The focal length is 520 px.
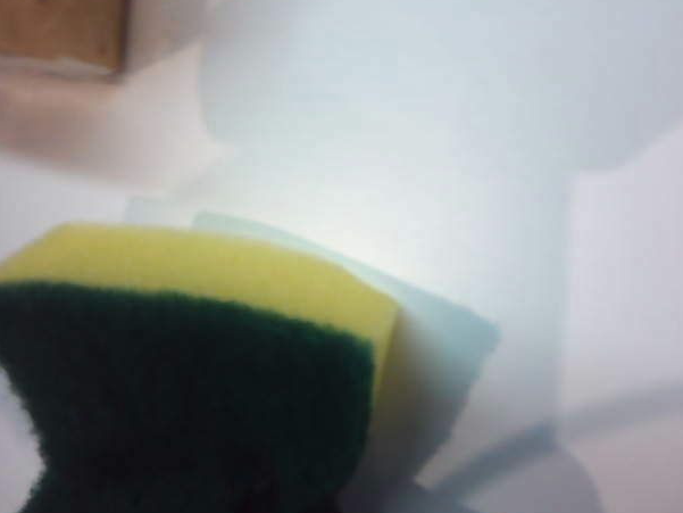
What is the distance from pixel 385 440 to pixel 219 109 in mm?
63

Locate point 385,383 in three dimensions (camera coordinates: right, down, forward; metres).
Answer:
(0.007, 0.020, 0.080)

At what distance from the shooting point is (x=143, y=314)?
86 mm

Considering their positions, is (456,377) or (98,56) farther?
(98,56)

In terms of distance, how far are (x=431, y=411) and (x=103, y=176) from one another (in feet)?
0.266

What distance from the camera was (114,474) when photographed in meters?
0.096

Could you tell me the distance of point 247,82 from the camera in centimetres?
8.8

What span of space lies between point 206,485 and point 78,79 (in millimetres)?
85

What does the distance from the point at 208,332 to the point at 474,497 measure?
0.048 meters

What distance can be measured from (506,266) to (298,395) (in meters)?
0.039

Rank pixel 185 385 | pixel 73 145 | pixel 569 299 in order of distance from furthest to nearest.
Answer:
1. pixel 73 145
2. pixel 185 385
3. pixel 569 299

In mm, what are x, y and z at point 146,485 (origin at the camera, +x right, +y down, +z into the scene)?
(-35, 41, 94)

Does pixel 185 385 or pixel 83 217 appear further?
pixel 83 217

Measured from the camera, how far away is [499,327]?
72 millimetres

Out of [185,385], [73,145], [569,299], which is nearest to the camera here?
[569,299]

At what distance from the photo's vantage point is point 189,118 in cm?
9.6

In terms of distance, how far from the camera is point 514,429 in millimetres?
73

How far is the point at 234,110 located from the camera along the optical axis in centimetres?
9.1

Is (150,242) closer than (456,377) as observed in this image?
No

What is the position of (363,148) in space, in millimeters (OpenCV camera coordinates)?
(3, -16, 79)

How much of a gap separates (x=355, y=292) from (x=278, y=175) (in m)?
0.024

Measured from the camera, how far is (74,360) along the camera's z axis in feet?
0.294

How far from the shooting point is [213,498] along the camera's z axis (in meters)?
0.091
